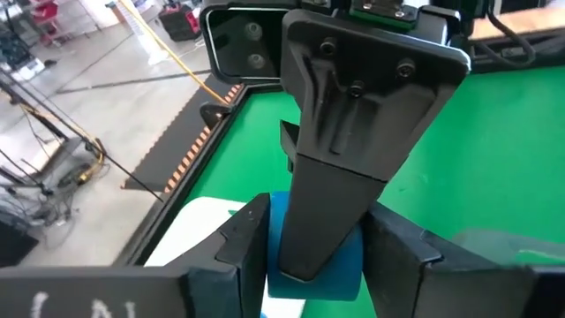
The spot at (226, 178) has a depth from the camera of 432 mm.
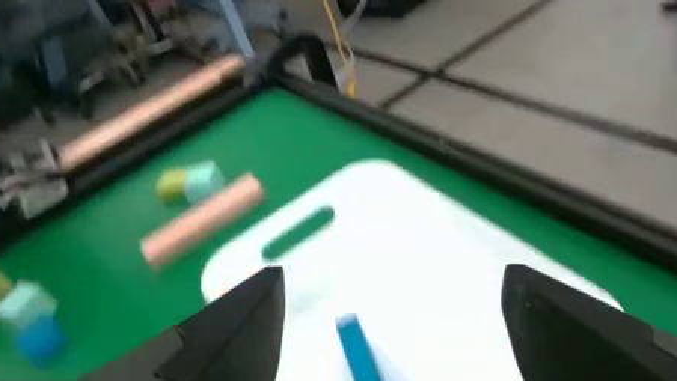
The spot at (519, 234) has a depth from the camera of 339 mm.
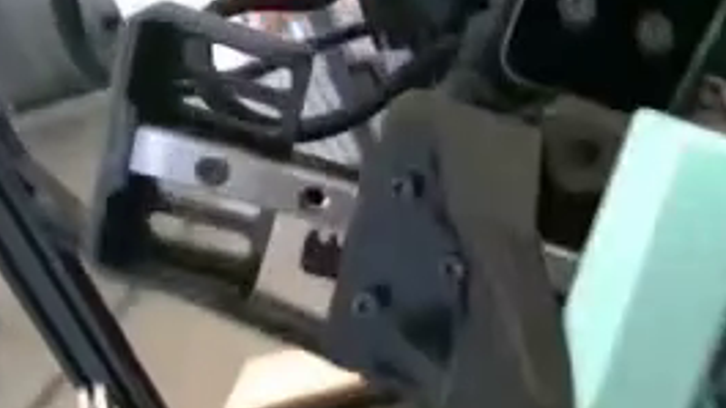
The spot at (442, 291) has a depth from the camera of 177 mm.
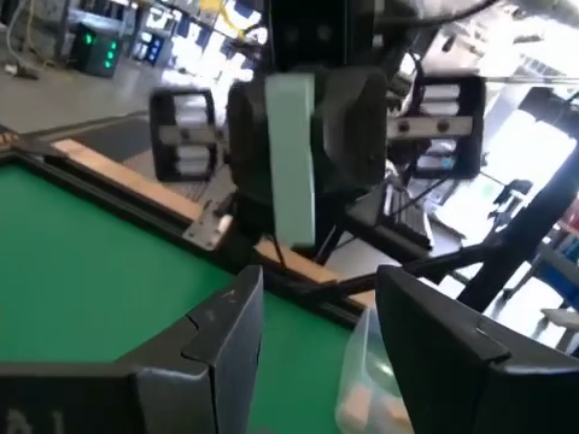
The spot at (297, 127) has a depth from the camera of 141 mm.
